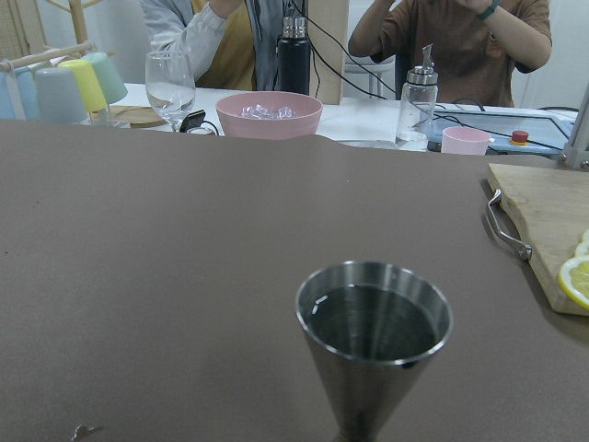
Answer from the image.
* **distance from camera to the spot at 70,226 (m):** 0.391
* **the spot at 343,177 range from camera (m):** 0.494
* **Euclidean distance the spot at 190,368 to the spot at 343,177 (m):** 0.302
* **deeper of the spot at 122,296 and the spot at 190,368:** spot at 122,296
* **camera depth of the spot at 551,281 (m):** 0.307
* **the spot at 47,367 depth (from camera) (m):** 0.252
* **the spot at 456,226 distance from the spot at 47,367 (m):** 0.345
